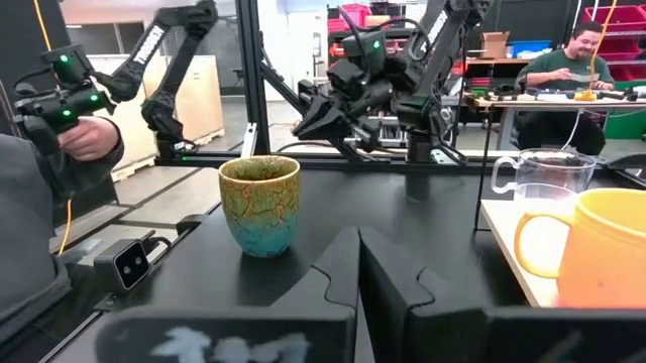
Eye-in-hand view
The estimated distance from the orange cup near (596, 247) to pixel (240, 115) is 4.3m.
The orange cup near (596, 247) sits 0.2m from the camera.
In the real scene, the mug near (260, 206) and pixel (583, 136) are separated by 2.6m, point to point.
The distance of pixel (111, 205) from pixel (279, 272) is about 2.7m.
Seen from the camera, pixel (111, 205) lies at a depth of 2.5m.
